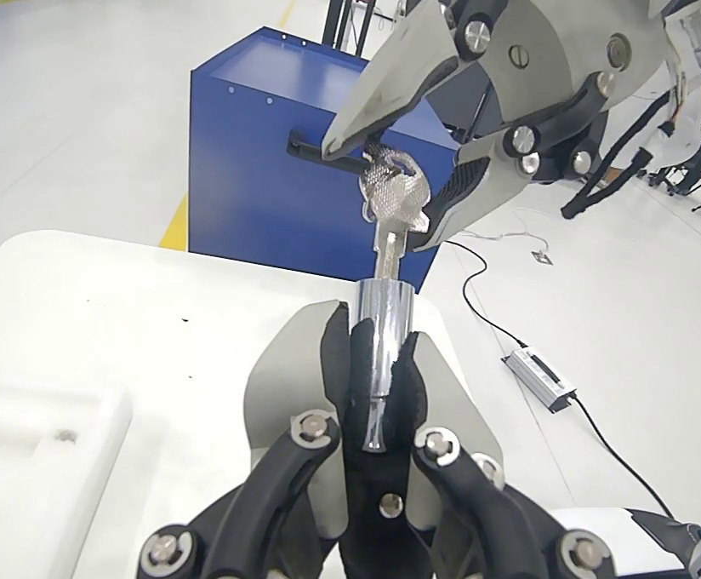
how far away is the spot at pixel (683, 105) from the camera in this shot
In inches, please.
6.7 inches

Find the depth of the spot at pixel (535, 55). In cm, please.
14.1 centimeters

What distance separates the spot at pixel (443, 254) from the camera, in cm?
223.4 centimeters

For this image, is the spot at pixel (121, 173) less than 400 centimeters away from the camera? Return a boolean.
true

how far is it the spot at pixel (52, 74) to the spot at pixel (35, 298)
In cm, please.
299.1 centimeters

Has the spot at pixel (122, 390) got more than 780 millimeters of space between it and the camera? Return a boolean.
false

